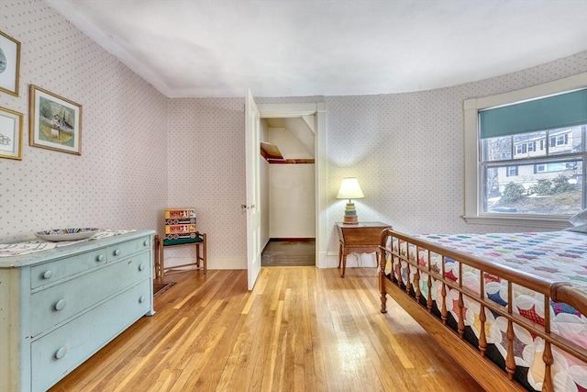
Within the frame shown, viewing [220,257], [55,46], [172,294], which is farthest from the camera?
[220,257]

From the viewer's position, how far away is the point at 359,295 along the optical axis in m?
2.42

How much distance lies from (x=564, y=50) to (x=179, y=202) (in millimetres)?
4591

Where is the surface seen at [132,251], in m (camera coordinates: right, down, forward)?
(-1.22, 0.42, 1.84)

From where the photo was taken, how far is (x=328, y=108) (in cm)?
332

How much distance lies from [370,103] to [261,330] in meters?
2.98

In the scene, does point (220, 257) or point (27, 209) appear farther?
point (220, 257)

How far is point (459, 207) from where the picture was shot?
3.11 meters

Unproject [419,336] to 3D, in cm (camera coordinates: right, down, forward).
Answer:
(88, 98, 169)

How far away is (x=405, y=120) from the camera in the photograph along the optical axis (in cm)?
325

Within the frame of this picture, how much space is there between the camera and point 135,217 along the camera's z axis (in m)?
2.58

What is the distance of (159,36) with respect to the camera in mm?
2098

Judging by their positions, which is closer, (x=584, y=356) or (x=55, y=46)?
(x=584, y=356)

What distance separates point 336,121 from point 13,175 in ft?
10.1

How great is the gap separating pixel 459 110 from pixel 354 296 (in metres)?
2.65

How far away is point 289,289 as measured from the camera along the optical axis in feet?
8.45

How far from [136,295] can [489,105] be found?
4123mm

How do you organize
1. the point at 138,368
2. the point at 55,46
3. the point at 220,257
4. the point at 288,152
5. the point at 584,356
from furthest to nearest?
the point at 288,152, the point at 220,257, the point at 55,46, the point at 138,368, the point at 584,356

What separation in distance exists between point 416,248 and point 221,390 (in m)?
1.38

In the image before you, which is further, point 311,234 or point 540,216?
point 311,234

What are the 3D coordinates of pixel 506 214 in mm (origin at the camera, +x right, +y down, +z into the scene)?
(2482, 214, 2826)

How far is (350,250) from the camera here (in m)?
2.91

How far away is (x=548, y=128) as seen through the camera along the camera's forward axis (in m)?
2.61
